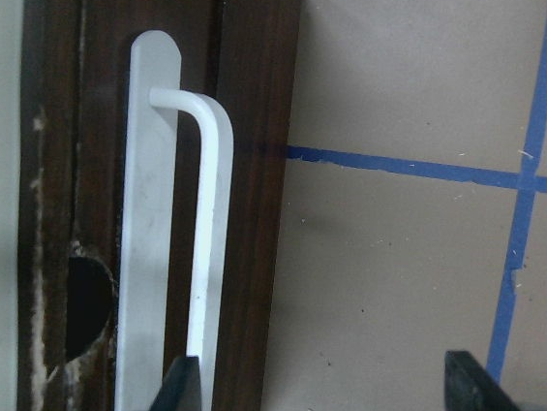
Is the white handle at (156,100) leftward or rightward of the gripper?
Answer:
It's left for the white handle at (156,100).
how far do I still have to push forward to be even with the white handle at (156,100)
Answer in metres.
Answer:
0.017m from the fingertips.
